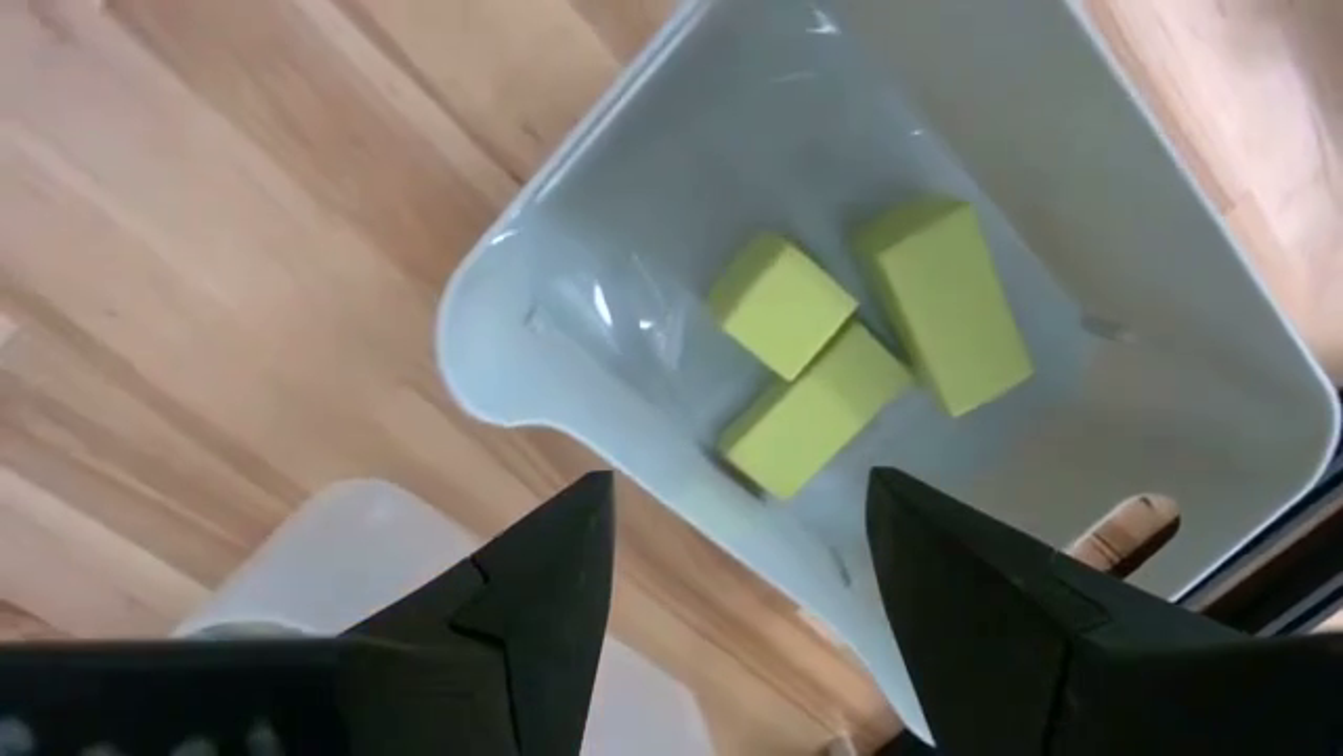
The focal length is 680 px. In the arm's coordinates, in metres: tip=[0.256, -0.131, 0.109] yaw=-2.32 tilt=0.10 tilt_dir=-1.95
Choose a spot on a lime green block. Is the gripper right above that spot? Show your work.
Lime green block: pixel (781, 305)
Where the gripper would land: (683, 319)
Gap right in the picture ≈ 0.024 m
Gap up in the picture ≈ 0.010 m
Picture right, in the arm's axes = (cos(yaw), sin(yaw)) = (cos(-2.32), sin(-2.32)) = (-0.681, -0.732)
Picture up, in the arm's axes = (-sin(yaw), cos(yaw)) = (0.732, -0.681)
Move = gap right × picture right + gap up × picture up = 0.024 × (-0.681, -0.732) + 0.010 × (0.732, -0.681) = (-0.009, -0.024) m
New position = tip + move = (0.256, -0.131) + (-0.009, -0.024) = (0.247, -0.155) m
Distance to move = √((-0.009)² + (-0.024)²) = 0.026 m
Lined up (within 0.02 m)? 0.026 ≥ 0.02, so no
